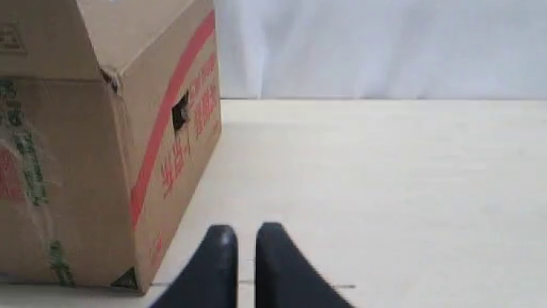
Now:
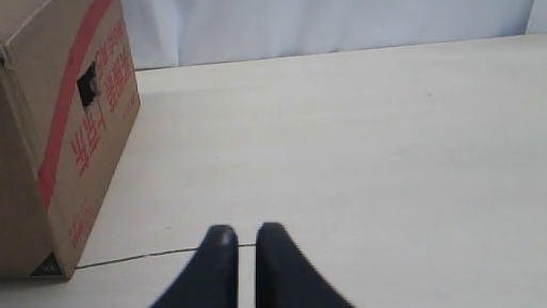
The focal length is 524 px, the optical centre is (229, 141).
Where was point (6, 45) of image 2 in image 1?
[120, 74]
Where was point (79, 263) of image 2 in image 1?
[154, 280]
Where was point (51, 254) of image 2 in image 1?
[131, 268]
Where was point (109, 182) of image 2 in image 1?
[187, 206]
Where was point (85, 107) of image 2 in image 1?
[176, 132]
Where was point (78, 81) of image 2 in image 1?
[173, 108]
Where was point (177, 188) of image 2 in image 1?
[251, 219]
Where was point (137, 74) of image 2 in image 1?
[221, 102]
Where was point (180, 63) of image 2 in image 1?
[264, 95]
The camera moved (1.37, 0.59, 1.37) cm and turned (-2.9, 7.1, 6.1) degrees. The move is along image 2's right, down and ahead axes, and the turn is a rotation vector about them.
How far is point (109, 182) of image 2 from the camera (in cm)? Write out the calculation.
Same point in image 1: (187, 206)
Lens distortion: small
Corrected for the turn = (187, 206) rotated by (2.9, -7.1, -6.1) degrees = (127, 188)
Disparity in x = 127 - 109 = 18 px
Pixels from centre = 127 - 229 = -102 px
Depth = (focal length * move right - pixels from centre * move ahead) / disparity = (524 * 1.37 - (-102) * 1.37) / 18 = (717.88 - (-139.74)) / 18 = 857.62 / 18 = 47.6 cm
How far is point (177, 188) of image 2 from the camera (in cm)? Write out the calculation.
Same point in image 1: (251, 219)
Lens distortion: small
Corrected for the turn = (251, 219) rotated by (2.9, -7.1, -6.1) degrees = (193, 193)
Disparity in x = 193 - 177 = 16 px
Pixels from centre = 193 - 229 = -36 px
Depth = (focal length * move right - pixels from centre * move ahead) / disparity = (524 * 1.37 - (-36) * 1.37) / 16 = (717.88 - (-49.32)) / 16 = 767.2 / 16 = 48.0 cm
